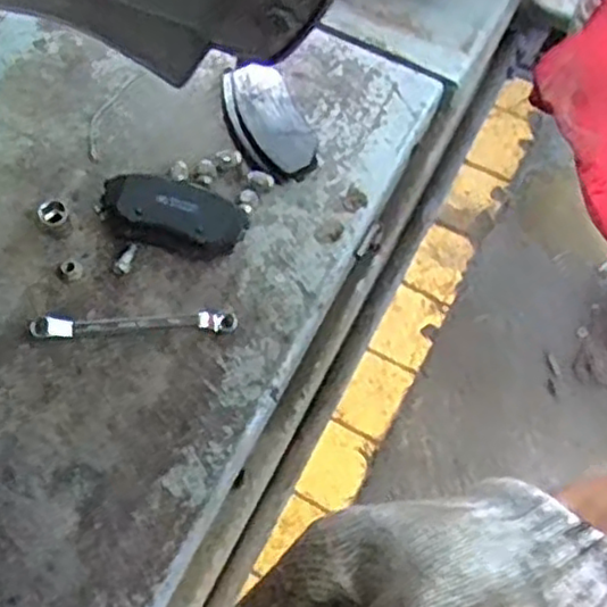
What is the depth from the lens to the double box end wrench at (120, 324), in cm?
74.4
